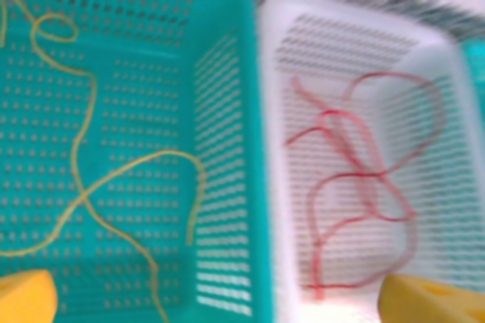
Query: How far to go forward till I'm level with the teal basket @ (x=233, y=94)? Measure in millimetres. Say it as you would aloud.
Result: Two hundred twenty-one millimetres.
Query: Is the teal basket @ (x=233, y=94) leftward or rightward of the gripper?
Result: Right.
